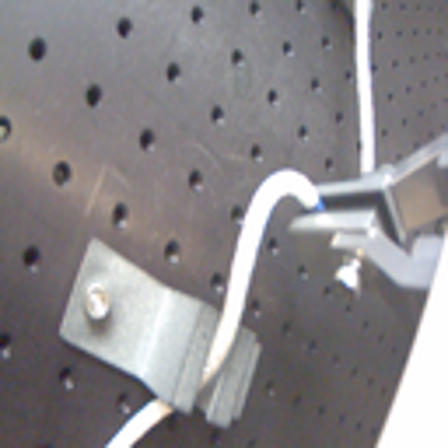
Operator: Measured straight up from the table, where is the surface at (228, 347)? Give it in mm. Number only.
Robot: 27
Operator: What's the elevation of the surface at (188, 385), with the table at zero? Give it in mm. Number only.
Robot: 28
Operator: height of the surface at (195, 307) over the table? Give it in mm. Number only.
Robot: 25
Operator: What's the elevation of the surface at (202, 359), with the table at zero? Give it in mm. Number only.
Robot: 28
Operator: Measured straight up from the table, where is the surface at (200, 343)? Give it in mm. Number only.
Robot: 28
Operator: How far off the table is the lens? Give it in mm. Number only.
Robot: 129
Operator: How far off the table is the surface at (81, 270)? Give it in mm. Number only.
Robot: 0
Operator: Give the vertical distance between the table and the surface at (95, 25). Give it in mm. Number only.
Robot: 0
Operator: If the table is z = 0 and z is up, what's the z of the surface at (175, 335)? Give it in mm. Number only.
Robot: 18
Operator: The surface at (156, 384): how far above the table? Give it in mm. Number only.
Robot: 16
